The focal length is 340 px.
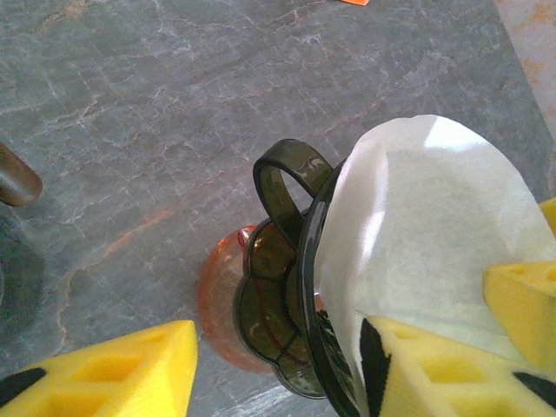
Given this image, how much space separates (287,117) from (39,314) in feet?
0.769

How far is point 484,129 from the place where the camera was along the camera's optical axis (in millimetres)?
419

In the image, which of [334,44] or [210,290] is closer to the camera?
[210,290]

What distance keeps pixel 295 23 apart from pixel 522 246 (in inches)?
11.63

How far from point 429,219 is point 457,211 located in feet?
0.037

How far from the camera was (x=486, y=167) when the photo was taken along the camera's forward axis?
127mm

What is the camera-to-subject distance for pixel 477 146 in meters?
0.123

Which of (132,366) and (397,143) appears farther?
(397,143)

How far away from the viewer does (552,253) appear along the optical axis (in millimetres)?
130

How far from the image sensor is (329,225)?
0.103 m

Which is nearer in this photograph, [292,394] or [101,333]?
[101,333]

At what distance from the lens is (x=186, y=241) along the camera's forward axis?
246 millimetres

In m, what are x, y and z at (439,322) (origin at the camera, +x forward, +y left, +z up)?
(0.132, -0.064, -0.044)

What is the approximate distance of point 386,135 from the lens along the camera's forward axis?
112 millimetres

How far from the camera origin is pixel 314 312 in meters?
0.091

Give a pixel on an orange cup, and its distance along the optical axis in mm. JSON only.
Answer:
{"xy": [217, 304], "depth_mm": 239}

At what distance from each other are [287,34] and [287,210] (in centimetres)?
25.9

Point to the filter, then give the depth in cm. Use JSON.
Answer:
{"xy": [434, 226], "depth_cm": 13.3}

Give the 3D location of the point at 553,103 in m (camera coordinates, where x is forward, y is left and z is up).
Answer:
(0.513, -0.424, 0.160)

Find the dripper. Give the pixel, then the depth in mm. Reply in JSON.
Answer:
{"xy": [306, 261], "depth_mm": 94}
